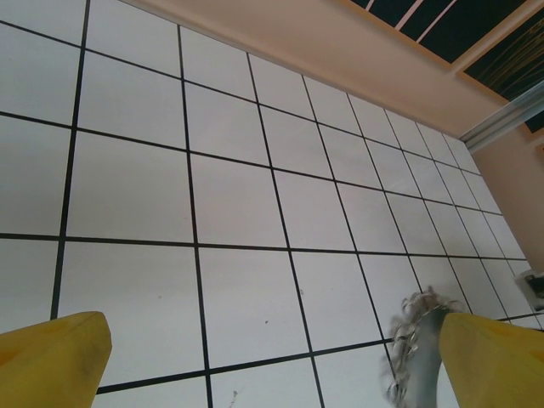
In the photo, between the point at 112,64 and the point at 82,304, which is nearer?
the point at 82,304

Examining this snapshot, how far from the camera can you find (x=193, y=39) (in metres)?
0.424

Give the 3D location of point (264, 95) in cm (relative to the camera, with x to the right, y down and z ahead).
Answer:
(-0.7, -14.7, 44.9)

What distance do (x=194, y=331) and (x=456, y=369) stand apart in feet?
0.676

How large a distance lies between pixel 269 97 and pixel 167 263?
278mm

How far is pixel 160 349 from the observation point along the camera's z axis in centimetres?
23.5

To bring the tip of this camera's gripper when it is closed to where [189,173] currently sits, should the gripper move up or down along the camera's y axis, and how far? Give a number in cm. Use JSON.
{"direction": "up", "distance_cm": 6.5}

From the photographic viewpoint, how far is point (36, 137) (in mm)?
260

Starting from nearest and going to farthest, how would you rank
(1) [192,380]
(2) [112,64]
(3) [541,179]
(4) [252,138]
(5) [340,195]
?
1. (1) [192,380]
2. (2) [112,64]
3. (4) [252,138]
4. (5) [340,195]
5. (3) [541,179]

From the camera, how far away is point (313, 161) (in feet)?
1.433

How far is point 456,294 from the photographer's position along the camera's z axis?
46.9cm

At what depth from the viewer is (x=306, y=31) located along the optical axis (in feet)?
1.682

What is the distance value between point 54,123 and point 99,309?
0.158 metres

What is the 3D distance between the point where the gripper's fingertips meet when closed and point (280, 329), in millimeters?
214

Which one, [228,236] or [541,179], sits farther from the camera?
[541,179]

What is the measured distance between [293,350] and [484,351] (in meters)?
0.236

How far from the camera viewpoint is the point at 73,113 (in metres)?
0.286

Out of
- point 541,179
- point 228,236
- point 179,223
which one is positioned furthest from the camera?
point 541,179

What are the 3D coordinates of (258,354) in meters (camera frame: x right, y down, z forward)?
(-0.009, 0.121, 0.273)

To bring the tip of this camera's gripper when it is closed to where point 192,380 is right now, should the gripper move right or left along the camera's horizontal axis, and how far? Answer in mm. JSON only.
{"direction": "left", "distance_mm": 57}

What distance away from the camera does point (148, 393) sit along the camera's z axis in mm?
219

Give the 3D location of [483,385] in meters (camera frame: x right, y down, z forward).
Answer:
(0.049, 0.041, 0.076)

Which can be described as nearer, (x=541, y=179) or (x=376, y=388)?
(x=376, y=388)

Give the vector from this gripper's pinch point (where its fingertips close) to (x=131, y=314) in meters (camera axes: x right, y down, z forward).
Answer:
(-0.100, 0.043, 0.142)

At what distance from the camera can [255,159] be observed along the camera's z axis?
0.381 metres

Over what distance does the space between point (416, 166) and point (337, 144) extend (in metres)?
0.199

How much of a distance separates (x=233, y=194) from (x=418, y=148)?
1.475ft
